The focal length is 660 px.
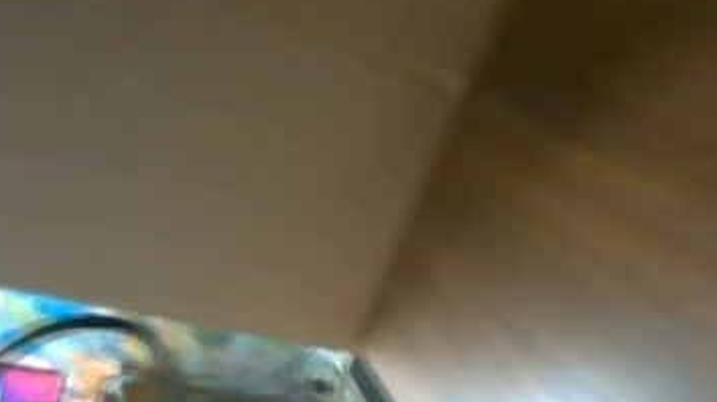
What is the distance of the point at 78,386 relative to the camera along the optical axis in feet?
7.509

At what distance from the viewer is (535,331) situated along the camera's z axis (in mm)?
626

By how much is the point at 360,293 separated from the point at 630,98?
0.451m

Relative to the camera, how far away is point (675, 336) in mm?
490

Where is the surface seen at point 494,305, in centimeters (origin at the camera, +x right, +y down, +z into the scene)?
(14.5, 11.1, 68.9)

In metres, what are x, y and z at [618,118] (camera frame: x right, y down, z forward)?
(0.244, -0.077, 0.610)

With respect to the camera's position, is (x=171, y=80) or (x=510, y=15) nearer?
(x=171, y=80)

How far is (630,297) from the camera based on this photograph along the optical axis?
0.537 m

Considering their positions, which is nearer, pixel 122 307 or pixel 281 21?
pixel 281 21

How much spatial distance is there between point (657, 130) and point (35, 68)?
1.974 feet

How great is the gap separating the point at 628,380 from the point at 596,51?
0.331 meters

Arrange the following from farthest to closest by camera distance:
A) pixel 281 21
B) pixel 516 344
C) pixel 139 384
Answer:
1. pixel 139 384
2. pixel 281 21
3. pixel 516 344

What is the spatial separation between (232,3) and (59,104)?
0.209m

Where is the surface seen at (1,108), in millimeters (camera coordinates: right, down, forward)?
(-360, -93, 689)

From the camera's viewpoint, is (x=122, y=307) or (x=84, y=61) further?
(x=122, y=307)

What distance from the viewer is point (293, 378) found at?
268.5 centimetres

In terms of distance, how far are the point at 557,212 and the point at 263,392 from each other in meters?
2.230

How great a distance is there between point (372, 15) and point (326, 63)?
78 mm

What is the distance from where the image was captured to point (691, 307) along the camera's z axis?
1.591 ft

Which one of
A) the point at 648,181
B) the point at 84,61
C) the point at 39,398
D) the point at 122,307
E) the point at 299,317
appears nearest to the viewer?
the point at 648,181

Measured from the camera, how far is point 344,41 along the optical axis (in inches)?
30.60

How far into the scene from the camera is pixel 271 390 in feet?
8.740

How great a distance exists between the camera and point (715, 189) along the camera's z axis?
497 millimetres
